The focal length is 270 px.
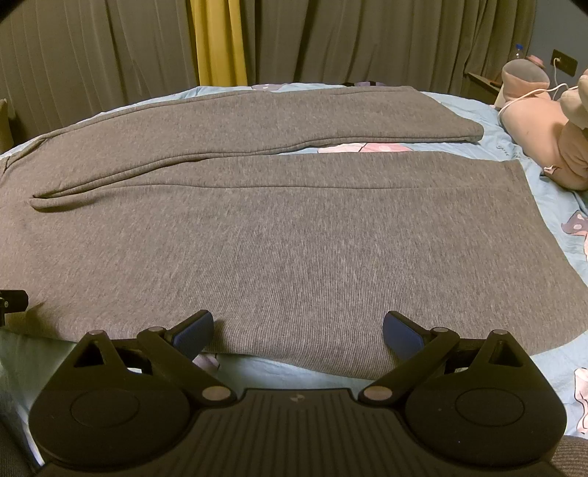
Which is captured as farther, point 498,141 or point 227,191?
point 498,141

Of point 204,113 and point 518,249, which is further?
point 204,113

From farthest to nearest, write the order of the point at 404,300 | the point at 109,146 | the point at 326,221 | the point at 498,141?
1. the point at 498,141
2. the point at 109,146
3. the point at 326,221
4. the point at 404,300

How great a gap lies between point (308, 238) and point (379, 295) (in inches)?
2.82

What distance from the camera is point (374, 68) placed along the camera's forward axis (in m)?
1.059

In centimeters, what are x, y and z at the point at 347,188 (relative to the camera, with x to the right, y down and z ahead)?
(4.5, -6.2, 26.2)

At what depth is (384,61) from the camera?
1.028 metres

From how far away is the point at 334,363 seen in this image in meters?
0.155

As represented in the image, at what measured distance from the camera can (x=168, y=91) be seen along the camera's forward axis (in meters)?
0.996

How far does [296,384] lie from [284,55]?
4.144 feet

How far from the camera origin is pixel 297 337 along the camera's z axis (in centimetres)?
16.4

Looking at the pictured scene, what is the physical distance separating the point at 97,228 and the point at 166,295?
5.20 inches

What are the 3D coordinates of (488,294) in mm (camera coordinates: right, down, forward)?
(152, 35, 185)

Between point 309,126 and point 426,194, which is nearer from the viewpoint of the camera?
point 426,194

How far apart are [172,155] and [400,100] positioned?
0.388 meters

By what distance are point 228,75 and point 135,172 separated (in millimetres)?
957

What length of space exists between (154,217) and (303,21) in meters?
1.160

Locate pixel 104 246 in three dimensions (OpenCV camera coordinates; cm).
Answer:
(-18.1, -0.5, 20.9)

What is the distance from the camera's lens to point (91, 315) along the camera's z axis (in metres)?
0.160

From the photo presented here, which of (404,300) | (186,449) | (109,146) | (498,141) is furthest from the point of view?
(498,141)

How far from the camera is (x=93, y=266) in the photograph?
0.193 meters

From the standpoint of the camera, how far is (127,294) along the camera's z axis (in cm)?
17.7

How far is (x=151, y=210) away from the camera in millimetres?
238
